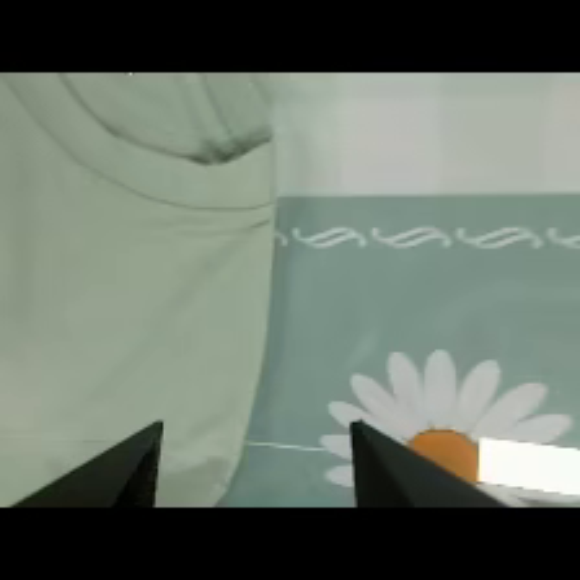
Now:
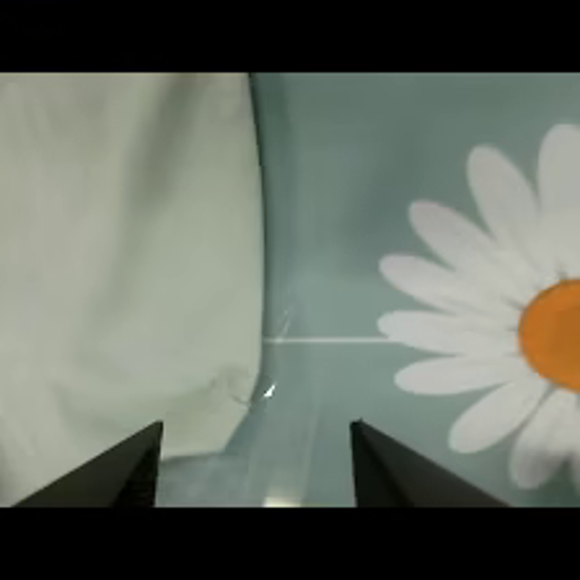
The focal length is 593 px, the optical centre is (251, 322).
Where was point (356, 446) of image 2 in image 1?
on the gripper
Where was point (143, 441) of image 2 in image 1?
on the gripper
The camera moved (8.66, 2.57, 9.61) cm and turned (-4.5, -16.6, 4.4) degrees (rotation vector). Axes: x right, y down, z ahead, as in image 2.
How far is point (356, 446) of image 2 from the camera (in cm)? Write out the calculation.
In image 1: it moves with the camera, so can't triangulate
Depth by eye ≈ 18.9 cm
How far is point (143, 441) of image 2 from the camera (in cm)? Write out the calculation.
In image 1: it moves with the camera, so can't triangulate
Depth by eye ≈ 17.4 cm
